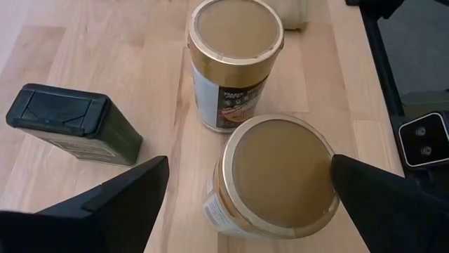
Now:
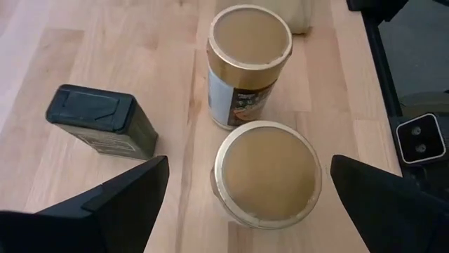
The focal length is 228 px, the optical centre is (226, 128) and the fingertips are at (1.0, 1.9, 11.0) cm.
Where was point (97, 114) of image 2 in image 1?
[65, 117]
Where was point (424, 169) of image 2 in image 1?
[428, 172]
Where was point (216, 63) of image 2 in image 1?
[198, 58]
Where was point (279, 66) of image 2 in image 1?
[269, 61]
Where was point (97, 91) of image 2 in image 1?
[66, 90]
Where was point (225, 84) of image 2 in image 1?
[210, 82]
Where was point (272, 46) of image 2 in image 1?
[260, 39]
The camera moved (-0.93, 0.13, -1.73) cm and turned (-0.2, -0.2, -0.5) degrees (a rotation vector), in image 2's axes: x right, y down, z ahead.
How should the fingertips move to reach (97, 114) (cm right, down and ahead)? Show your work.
Same point in image 1: (65, 117)
Lens distortion: small
Without the rotation = (65, 117) rotated by (0.2, 0.2, 0.5) degrees = (66, 115)
Disparity in x = 66 - 97 = -31 px
Pixels from centre = 66 - 226 = -160 px
Depth = (focal length * move right - pixels from centre * move ahead) / disparity = (228 * (-0.93) - (-160) * (-1.73)) / (-31) = (-212.04 - 276.8) / (-31) = -488.84 / (-31) = 15.8 cm
Right of the camera = (x - centre x) * depth / focal length = (97 - 226) * 15.8 / 228 = -8.9 cm
Down from the camera = (y - centre y) * depth / focal length = (114 - 128) * 15.8 / 228 = -1.0 cm
Offset = (right, down, depth) - fingertips = (-8.9, -1.0, 15.8) - (1.0, 1.9, 11.0) = (-9.9, -2.9, 4.8) cm
Is that point where the fingertips would close? no
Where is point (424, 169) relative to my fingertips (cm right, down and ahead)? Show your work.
Same point in image 1: (428, 172)
Lens distortion: small
Without the rotation = (428, 172) rotated by (0.2, 0.2, 0.5) degrees = (429, 173)
Disparity in x = 429 - 424 = 5 px, too small to triangulate
Depth by eye ~ 22.9 cm
Right of the camera ~ 20.1 cm
Down from the camera ~ 4.2 cm
Offset = (right, down, depth) - fingertips = (20.1, 4.2, 22.9) - (1.0, 1.9, 11.0) = (19.1, 2.3, 11.9) cm
Is that point where the fingertips would close? no
